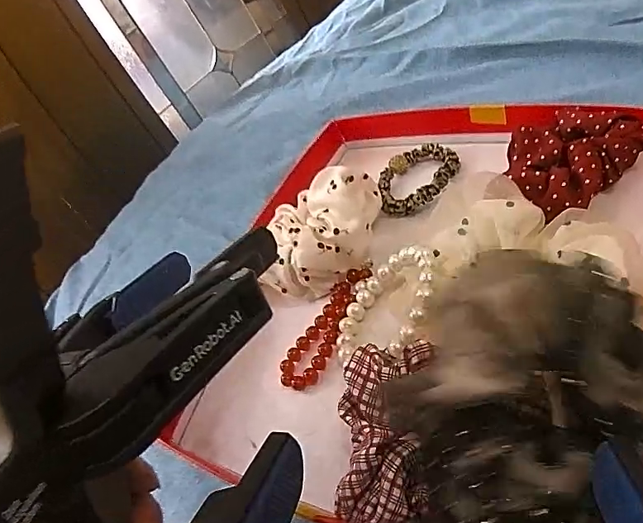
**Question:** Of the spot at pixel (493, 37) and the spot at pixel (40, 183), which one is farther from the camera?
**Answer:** spot at pixel (40, 183)

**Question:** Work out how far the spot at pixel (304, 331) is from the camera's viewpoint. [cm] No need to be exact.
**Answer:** 29

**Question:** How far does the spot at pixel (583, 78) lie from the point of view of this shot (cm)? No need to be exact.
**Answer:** 34

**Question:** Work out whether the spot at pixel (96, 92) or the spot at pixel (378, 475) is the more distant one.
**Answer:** spot at pixel (96, 92)

